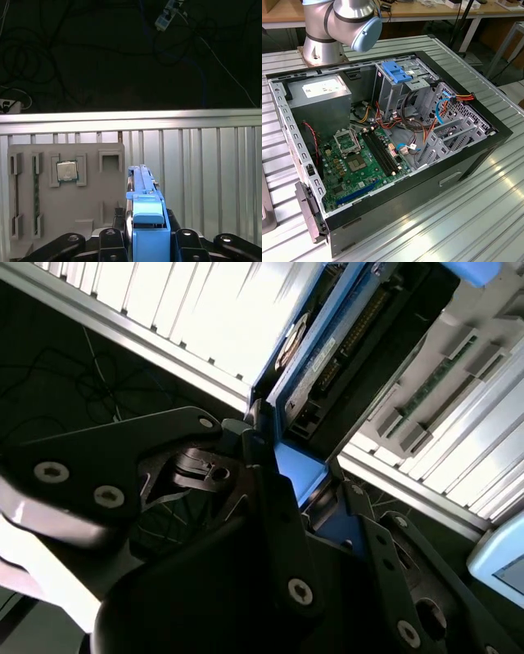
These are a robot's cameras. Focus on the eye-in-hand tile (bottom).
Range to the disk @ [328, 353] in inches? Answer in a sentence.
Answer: The depth of the disk @ [328, 353] is 5.2 inches.
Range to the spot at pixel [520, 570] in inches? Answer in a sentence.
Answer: The depth of the spot at pixel [520, 570] is 17.4 inches.
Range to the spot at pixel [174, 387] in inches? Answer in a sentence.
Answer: The depth of the spot at pixel [174, 387] is 51.6 inches.
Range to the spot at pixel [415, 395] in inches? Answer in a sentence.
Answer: The depth of the spot at pixel [415, 395] is 14.9 inches.
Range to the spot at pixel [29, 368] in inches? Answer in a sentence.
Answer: The depth of the spot at pixel [29, 368] is 53.0 inches.
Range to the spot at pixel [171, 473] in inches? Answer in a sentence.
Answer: The depth of the spot at pixel [171, 473] is 4.1 inches.
